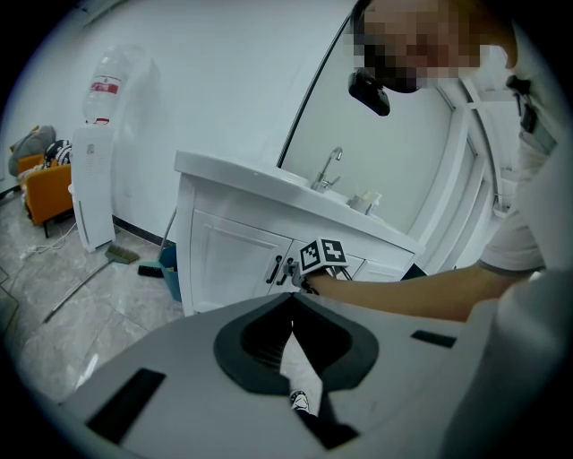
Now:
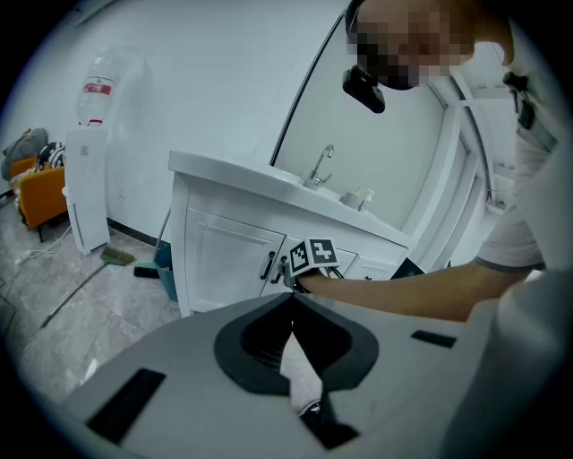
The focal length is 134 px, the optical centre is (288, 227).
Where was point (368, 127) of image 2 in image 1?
[375, 130]
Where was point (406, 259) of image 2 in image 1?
[413, 265]
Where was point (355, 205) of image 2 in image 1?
[363, 209]
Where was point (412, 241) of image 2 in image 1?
[419, 246]
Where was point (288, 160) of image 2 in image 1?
[296, 161]
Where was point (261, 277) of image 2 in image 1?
[267, 281]
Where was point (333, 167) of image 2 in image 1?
[341, 169]
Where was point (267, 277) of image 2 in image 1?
[273, 281]
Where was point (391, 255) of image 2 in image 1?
[398, 260]
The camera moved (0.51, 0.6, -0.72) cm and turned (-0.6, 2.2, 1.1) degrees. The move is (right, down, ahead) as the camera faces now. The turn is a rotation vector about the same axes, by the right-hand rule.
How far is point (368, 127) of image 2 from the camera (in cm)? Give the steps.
In image 1: (375, 130)
Lens distortion: too large to triangulate
Depth ≈ 81.1 cm
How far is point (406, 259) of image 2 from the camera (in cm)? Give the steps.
In image 1: (413, 265)
Lens distortion: too large to triangulate
Depth ≈ 64.7 cm
